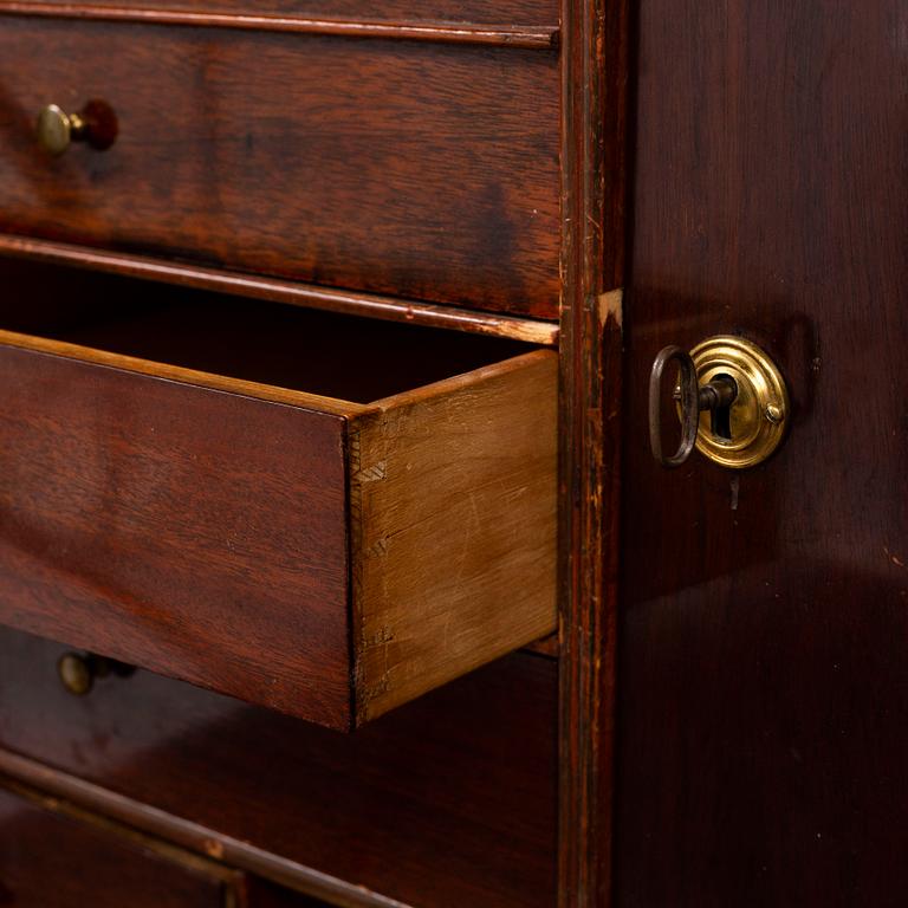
**What's the z-distance of the keyhole from the camera?
(A) 42.2 centimeters
(B) 124.3 centimeters
(C) 72.4 centimeters**
C

**I'm checking: the brass hardware at 721,403 further than 40 centimeters from the camera?
(A) Yes
(B) No**
A

**Say how far the keyhole at 722,412 is from the brass hardware at 721,403. Give it in cm.**
0.7 centimeters

**Say the depth of the surface at 404,115.
(A) 75.9 centimeters
(B) 19.2 centimeters
(C) 151.2 centimeters
(D) 38.1 centimeters**
A

**What distance separates the surface at 750,524 from the camera?
(A) 40.9 centimeters
(B) 73.1 centimeters
(C) 233.9 centimeters
(D) 130.7 centimeters**
B

**What distance separates the surface at 750,524 from the surface at 704,387?
(A) 4.6 centimeters
(B) 8.2 centimeters**
A

